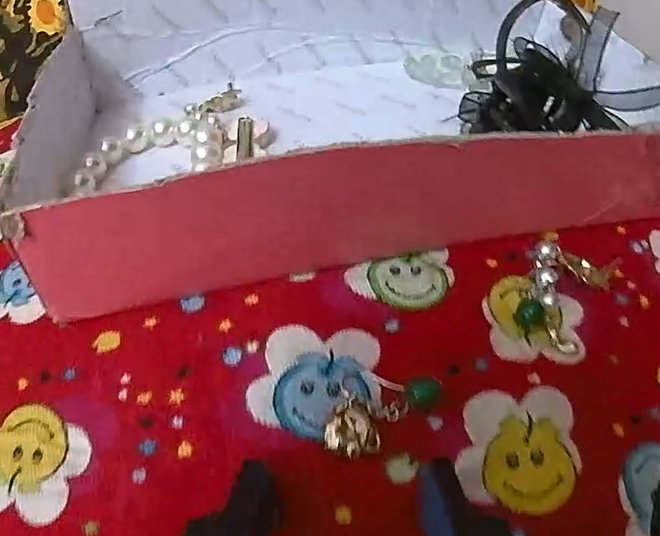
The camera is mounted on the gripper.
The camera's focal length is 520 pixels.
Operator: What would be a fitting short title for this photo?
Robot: Trinkets Beside an Open Box
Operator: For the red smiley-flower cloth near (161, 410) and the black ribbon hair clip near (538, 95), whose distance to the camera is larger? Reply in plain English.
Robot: The more distant is the black ribbon hair clip.
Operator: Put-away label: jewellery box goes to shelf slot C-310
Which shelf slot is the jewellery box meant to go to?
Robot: Shelf slot C-310
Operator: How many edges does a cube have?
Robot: A cube has twelve edges.
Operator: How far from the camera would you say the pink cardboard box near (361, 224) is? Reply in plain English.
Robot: 160 millimeters or so.
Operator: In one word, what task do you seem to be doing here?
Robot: Tidying
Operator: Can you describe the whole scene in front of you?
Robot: An open, reddish-pink box with a pale interior sits on a red cloth printed with smiling flowers. Inside it are a string of pearl-like beads and a black ribbon accessory, while two small trinkets with green beads lie on the cloth in front. The dark tips of my gripper show at the bottom edge.
